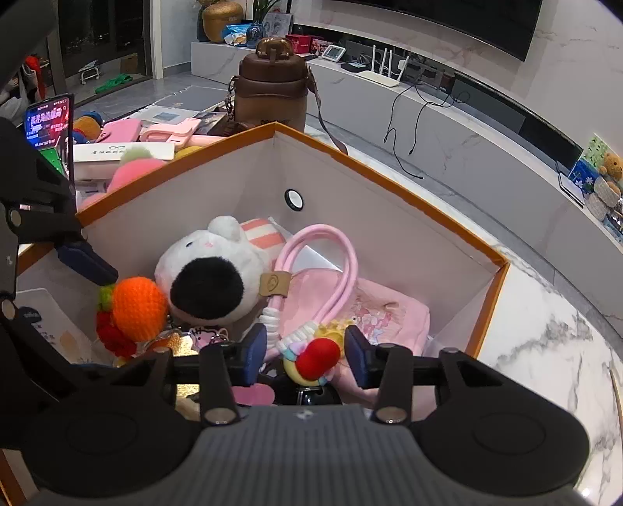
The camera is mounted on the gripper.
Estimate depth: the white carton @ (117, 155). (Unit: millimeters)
It's 282mm away.

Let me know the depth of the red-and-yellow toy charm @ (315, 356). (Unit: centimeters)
The depth is 16.7cm.

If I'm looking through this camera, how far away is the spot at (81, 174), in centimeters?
Estimated at 26.8cm.

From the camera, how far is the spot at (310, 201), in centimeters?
I'd estimate 25.7cm.

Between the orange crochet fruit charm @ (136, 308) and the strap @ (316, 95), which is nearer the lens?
That would be the orange crochet fruit charm.

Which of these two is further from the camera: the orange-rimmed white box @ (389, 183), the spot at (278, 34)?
The more distant is the spot at (278, 34).

